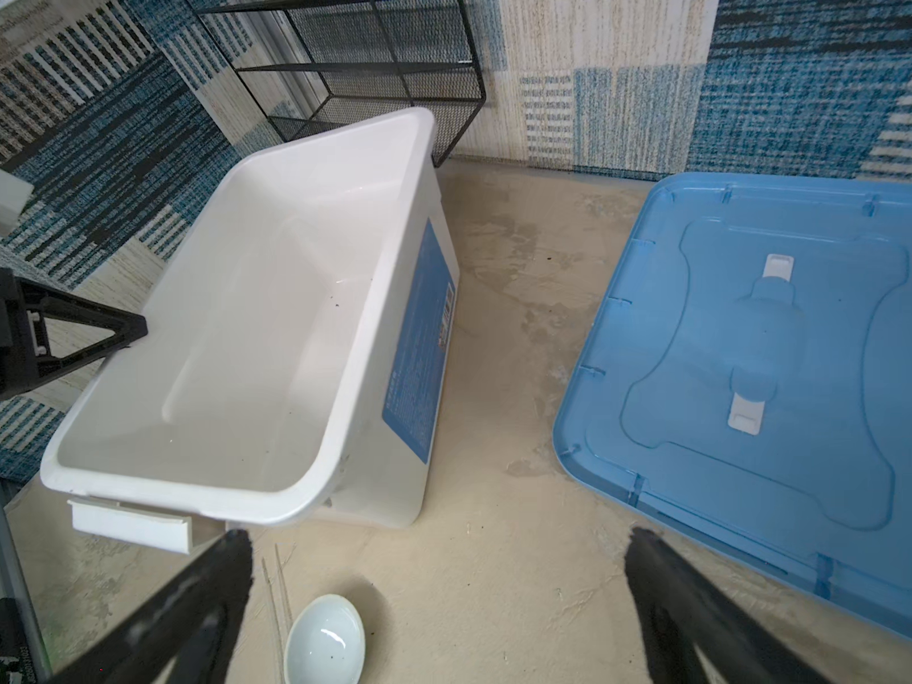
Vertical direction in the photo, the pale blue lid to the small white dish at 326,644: down.
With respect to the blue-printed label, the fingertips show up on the right side of the frame.
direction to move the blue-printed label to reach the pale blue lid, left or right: right
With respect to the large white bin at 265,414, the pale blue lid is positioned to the right in the frame.
